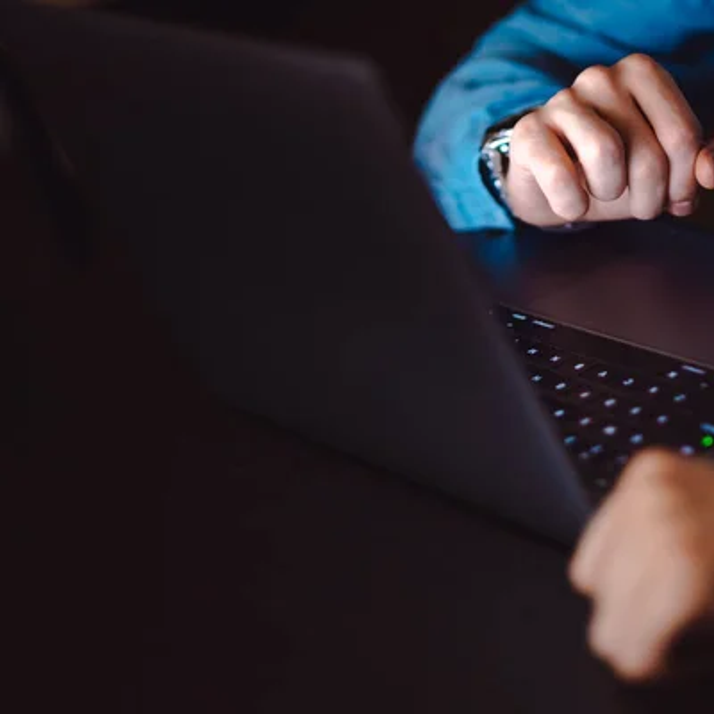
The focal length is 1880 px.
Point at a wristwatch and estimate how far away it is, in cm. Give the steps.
Location: (497, 157)
Edges: (495, 199), (500, 124)
Span in pixels = √((500 - 495)² + (199 - 124)²) = 75 px
Physical span ≈ 4.9 cm
Distance from the camera = focal length · physical span / span in pixels = 1880 · 4.9 / 75 = 122.8 cm
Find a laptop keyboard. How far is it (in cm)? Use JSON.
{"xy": [630, 397], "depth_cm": 95.5}
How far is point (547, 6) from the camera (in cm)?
138.2
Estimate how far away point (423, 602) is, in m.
0.86
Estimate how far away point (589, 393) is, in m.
0.97
